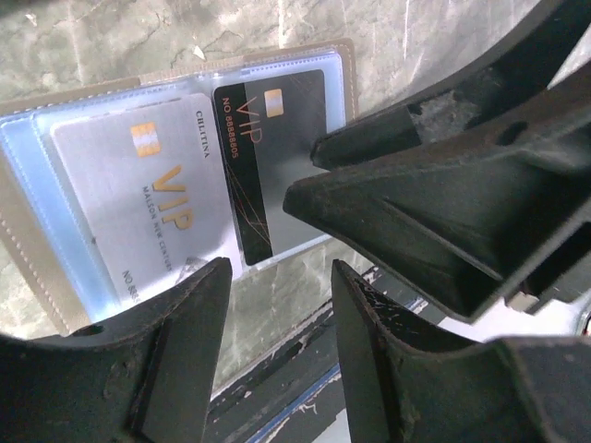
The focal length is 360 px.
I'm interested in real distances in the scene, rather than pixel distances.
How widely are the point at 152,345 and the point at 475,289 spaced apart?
10.5cm

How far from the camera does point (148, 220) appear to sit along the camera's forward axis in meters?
0.151

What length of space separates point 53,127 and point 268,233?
0.333ft

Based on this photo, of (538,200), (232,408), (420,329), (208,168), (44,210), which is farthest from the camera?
(232,408)

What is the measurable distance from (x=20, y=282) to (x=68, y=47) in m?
0.087

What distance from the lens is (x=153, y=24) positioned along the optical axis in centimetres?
12.7

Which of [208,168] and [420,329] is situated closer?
[420,329]

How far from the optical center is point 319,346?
0.817 ft

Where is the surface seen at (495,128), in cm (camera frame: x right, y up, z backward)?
(5.5, 2.6, -9.8)

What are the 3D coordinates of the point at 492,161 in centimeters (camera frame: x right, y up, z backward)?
(5.6, 1.8, -10.2)

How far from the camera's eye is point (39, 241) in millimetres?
133

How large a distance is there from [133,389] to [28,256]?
101 millimetres

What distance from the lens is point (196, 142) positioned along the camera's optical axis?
150 millimetres

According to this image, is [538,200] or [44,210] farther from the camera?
[44,210]

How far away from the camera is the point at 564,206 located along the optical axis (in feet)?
0.311

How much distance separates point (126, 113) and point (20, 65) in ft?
0.106

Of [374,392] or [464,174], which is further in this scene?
[464,174]

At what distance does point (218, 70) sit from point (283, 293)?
0.125 m

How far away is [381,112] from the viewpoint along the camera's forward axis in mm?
157

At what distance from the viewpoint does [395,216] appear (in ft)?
0.410

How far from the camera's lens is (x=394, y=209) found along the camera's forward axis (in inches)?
4.81

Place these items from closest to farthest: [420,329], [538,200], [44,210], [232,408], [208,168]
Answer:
[420,329] < [538,200] < [44,210] < [208,168] < [232,408]

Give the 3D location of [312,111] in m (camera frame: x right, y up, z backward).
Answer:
(0.009, 0.054, -0.174)
